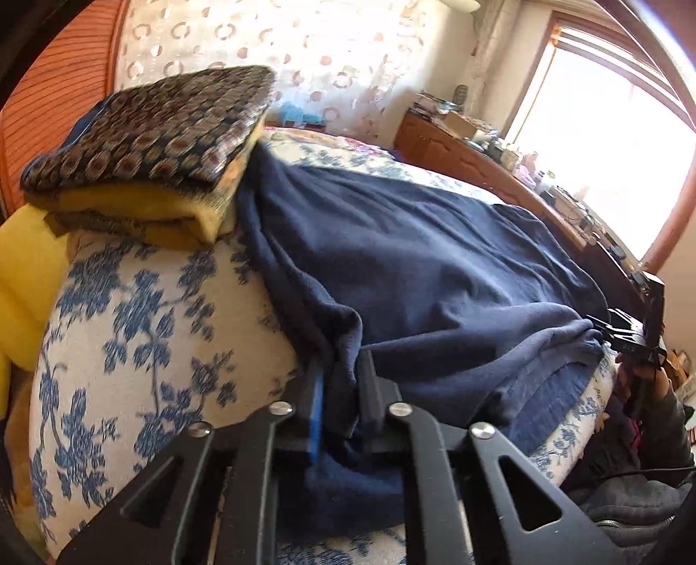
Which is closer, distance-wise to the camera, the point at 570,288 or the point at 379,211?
the point at 379,211

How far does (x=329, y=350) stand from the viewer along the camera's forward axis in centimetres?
11.8

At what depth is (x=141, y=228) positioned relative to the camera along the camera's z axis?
12.7 centimetres

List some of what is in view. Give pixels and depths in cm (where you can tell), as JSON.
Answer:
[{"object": "floral bedspread", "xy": [131, 330], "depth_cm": 10.5}, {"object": "yellow cushion", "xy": [26, 283]}, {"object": "navy blue sweater", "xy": [426, 270], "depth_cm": 16.5}]

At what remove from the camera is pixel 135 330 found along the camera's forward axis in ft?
0.35

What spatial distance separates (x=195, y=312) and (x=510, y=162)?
193.2cm

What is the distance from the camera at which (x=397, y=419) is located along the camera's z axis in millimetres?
72

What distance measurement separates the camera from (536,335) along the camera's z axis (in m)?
0.15

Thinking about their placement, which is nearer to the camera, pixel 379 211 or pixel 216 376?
pixel 216 376

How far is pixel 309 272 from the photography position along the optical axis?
0.486 feet

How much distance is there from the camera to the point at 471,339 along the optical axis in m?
0.13

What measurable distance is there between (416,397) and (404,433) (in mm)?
54

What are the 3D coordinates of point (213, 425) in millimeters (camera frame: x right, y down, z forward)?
(-53, 56, 94)

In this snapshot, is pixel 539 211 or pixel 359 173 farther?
pixel 539 211

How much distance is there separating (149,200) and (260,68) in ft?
0.84

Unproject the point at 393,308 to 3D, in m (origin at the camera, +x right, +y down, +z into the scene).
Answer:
(0.028, 0.009, 0.145)

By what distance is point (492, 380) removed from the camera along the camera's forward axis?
0.12m

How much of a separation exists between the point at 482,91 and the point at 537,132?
544mm
